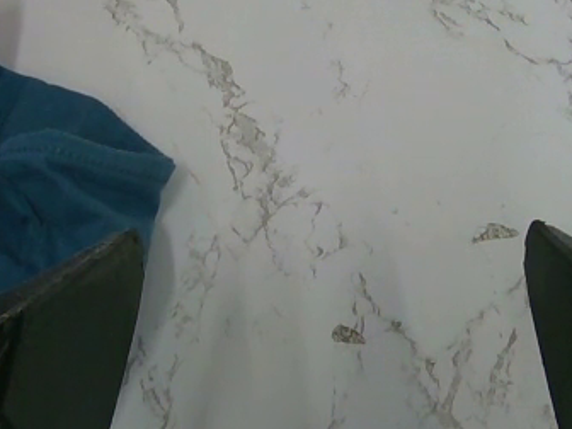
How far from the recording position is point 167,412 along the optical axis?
0.213 metres

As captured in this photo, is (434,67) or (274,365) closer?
(274,365)

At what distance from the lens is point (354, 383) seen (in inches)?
8.29

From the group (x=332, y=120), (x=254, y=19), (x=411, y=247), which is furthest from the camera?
(x=254, y=19)

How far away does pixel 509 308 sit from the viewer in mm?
215

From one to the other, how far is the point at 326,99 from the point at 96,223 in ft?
0.328

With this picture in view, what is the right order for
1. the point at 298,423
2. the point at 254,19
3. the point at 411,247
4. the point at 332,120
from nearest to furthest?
the point at 298,423
the point at 411,247
the point at 332,120
the point at 254,19

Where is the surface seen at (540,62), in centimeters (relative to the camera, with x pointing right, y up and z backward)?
(10.2, 6.1, -25.7)

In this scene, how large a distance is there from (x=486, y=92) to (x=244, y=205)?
0.338 ft

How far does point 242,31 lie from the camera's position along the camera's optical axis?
0.906 ft

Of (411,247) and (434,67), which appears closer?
(411,247)

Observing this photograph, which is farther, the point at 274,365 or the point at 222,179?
the point at 222,179

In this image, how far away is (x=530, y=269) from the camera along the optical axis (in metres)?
0.146

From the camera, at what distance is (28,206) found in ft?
0.707

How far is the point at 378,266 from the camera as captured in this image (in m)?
0.226

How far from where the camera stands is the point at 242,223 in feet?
0.781

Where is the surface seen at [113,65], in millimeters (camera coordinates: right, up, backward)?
(-70, 61, -274)

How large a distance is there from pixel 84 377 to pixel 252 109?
0.157 metres

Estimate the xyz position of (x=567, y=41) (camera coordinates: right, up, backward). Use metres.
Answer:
(0.115, 0.070, -0.260)

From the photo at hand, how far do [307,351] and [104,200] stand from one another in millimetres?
80

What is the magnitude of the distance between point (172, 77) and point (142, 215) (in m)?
0.070

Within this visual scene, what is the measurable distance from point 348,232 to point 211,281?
0.049 meters

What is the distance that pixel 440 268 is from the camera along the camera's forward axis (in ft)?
0.735
